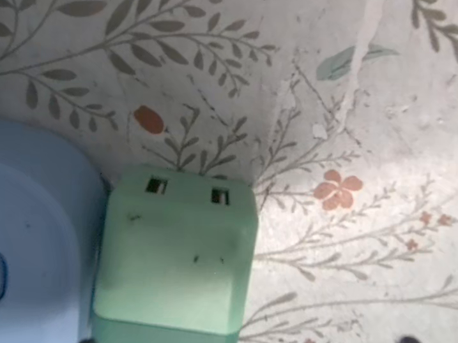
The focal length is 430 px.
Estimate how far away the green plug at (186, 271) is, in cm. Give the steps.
True size ≈ 4.0 cm
Opposite edges: (98, 257), (249, 281)
Size in pixels = √((249 - 98)² + (281 - 257)²) = 153 px
Depth = focal length · true size / size in pixels = 430 · 4.0 / 153 = 11.2 cm
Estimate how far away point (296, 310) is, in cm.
14.9
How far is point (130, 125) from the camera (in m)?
0.130
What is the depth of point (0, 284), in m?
0.108
